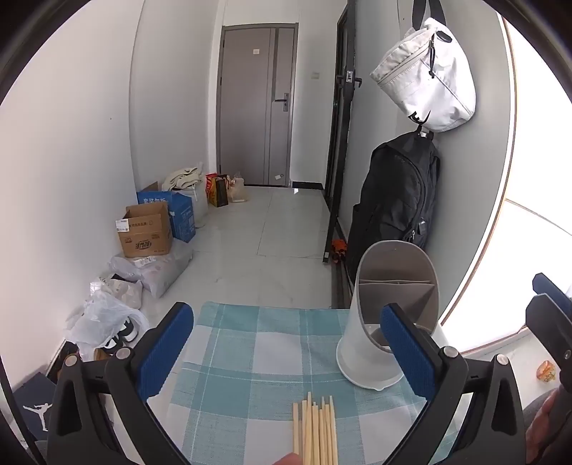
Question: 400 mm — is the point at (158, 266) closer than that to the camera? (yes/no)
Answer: No

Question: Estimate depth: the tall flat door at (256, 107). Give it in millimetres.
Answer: 2065 mm

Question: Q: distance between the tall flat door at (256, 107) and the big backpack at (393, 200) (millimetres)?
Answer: 2207 mm

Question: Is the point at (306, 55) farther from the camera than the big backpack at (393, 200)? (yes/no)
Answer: Yes

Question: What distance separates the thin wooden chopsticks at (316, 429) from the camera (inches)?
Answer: 7.6 in

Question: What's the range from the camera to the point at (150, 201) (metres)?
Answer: 1.083 m

